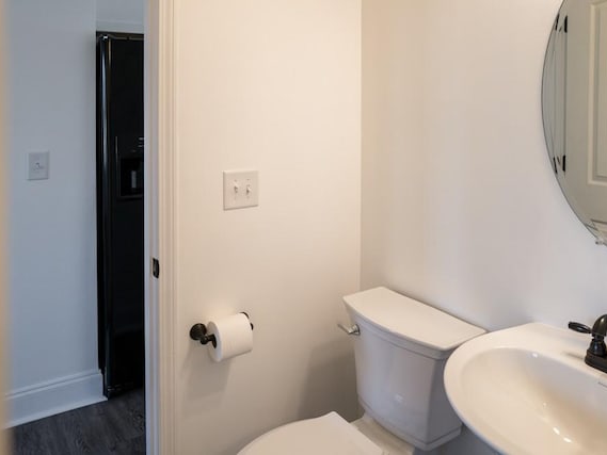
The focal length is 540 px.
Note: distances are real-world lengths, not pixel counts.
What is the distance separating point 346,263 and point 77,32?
1559 mm

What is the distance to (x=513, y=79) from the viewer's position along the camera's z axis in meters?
1.37

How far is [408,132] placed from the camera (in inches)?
67.0

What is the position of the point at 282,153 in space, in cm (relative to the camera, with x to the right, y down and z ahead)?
(-7, -24, 173)

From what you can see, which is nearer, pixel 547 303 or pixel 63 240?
pixel 547 303

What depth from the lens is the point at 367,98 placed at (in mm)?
1859

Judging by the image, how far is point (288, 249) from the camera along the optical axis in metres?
1.79

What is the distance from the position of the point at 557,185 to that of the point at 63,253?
2050mm

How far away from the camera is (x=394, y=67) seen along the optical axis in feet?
5.68

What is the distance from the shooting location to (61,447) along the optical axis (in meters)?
2.26

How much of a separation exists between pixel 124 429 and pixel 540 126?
2.07 meters

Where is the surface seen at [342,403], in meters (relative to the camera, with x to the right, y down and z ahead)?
(0.15, 0.66, 2.03)

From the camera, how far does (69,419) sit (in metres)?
2.46

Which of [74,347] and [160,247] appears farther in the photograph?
[74,347]

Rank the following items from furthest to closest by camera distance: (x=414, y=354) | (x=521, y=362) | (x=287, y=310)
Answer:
(x=287, y=310)
(x=414, y=354)
(x=521, y=362)

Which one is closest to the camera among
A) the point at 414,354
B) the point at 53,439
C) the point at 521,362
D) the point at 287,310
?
the point at 521,362

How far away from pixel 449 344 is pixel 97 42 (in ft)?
6.53

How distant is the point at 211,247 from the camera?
1.62m

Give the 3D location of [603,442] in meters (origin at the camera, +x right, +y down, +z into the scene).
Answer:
(0.60, 0.43, 1.08)

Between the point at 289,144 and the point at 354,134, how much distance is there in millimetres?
278

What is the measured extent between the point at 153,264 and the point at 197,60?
599mm

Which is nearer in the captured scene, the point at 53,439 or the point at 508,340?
the point at 508,340

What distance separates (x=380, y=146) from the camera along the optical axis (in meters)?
1.82
